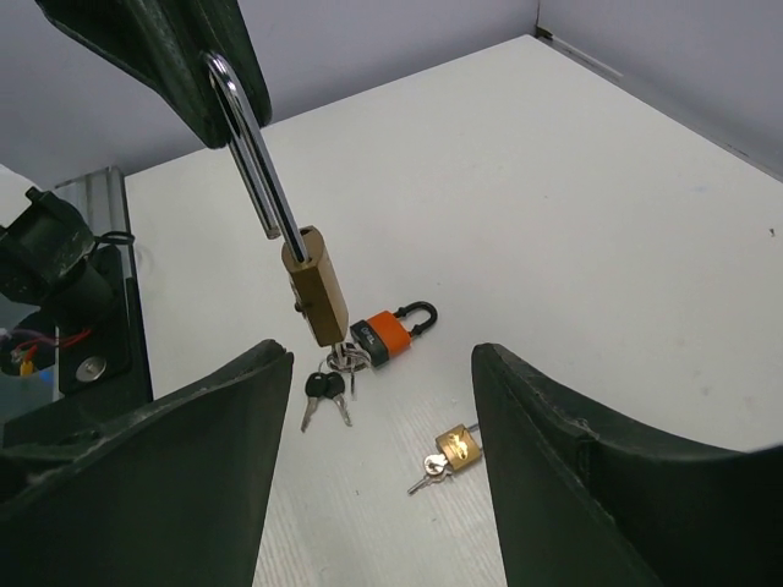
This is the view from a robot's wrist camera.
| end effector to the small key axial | 5cm |
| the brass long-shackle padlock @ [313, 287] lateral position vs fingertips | 2cm to the left |
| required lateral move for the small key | right |
